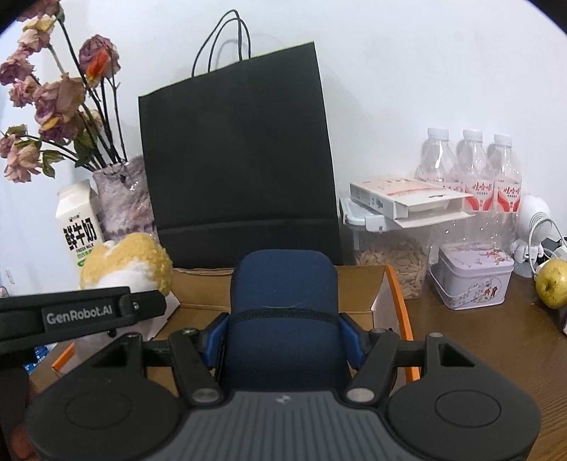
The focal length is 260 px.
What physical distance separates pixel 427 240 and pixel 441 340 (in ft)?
0.824

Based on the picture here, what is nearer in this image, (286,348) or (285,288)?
(286,348)

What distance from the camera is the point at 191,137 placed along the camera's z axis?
0.945ft

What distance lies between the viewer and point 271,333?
11.5cm

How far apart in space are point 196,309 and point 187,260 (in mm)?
75

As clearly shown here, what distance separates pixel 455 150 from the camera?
1.050ft

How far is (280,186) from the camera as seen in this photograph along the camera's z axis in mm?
290

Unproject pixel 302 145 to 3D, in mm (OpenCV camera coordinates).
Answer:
(19, -116, 262)

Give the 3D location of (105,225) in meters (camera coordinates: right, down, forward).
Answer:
(-0.288, -0.049, 0.350)

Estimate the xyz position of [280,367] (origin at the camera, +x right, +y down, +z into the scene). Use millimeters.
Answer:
(-2, 48, 106)

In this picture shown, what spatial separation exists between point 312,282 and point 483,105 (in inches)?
16.37

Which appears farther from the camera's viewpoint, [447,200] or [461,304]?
[461,304]

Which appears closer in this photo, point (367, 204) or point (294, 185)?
point (294, 185)

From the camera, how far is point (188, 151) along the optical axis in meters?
0.297

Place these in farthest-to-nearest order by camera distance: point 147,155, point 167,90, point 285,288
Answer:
point 147,155 > point 167,90 > point 285,288

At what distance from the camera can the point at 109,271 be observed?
163mm

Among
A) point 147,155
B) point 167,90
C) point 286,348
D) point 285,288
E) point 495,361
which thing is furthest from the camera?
point 147,155

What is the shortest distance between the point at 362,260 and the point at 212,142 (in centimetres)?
23.3

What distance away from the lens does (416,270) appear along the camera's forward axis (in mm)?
309

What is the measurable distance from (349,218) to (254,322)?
0.209 m

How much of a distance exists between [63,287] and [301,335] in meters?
0.952

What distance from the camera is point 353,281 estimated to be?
30.2 centimetres

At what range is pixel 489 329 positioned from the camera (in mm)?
241
